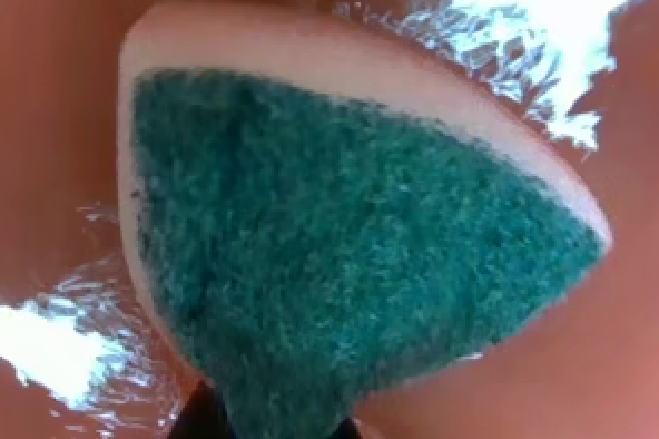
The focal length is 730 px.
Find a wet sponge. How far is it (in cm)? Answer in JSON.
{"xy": [357, 246], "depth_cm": 6.9}
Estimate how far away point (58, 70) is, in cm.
9.3
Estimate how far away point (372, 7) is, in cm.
9.0
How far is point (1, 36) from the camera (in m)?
0.092
